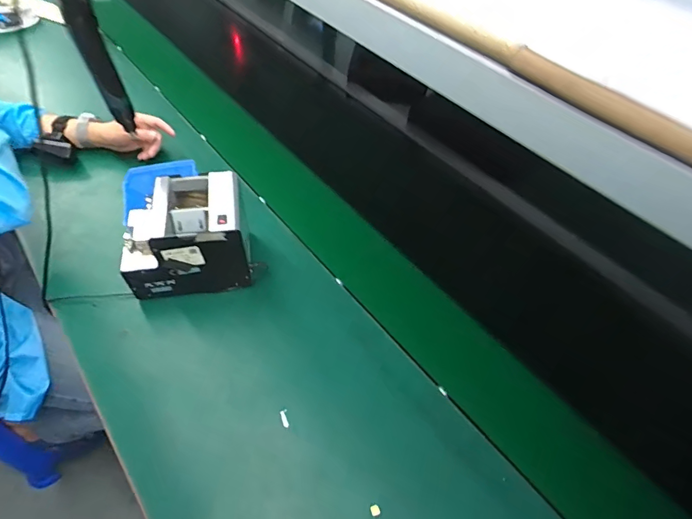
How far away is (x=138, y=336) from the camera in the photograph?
0.647 metres

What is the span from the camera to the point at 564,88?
270 millimetres

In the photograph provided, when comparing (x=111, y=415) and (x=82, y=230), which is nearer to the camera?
(x=111, y=415)

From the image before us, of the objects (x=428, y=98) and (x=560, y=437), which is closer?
(x=560, y=437)

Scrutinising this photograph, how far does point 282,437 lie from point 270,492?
68mm

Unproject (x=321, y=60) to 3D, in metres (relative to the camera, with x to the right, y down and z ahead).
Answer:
(-0.123, -0.998, 2.044)

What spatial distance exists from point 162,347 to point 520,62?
614 millimetres

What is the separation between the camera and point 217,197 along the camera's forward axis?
0.621m

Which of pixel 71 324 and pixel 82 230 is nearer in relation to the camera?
pixel 71 324

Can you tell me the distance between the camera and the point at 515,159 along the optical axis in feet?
2.842

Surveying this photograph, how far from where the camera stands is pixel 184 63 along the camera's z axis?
160.9 centimetres

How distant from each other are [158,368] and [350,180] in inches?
37.45

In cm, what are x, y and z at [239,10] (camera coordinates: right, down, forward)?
(-65.0, -151.5, 248.1)

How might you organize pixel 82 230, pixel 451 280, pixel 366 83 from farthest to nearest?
1. pixel 366 83
2. pixel 451 280
3. pixel 82 230

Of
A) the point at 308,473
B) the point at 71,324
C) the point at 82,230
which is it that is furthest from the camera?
the point at 82,230

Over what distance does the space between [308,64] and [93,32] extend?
1.815 meters

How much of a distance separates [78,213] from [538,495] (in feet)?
3.020

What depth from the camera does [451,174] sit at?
109.9 centimetres

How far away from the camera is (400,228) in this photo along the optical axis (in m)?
1.237

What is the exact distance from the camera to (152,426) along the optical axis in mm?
568

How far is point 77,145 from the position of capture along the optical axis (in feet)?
2.861

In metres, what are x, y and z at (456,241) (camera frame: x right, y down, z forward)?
(0.272, -0.044, 1.009)

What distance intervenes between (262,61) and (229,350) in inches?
87.05
